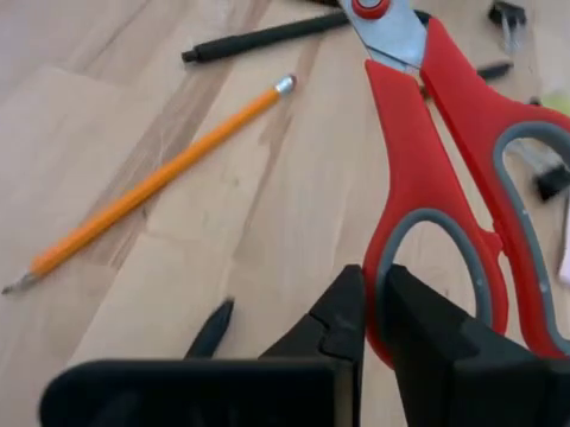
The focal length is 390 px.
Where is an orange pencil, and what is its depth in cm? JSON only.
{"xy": [44, 262], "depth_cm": 16.4}
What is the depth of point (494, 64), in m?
0.328
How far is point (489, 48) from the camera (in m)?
0.339
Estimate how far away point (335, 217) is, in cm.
21.5
